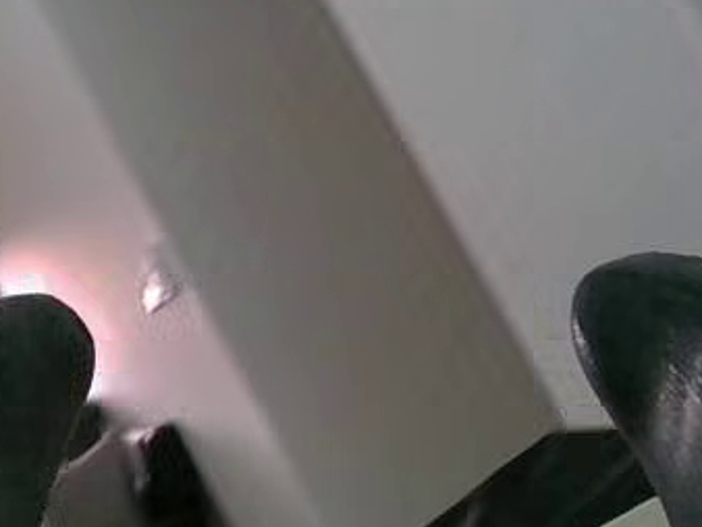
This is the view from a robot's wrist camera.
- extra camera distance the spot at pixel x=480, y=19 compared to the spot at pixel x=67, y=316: 70.1 centimeters
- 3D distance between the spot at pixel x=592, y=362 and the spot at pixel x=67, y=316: 6.1 centimeters
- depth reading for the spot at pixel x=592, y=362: 10.0 centimeters
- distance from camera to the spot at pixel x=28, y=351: 8.2 centimeters
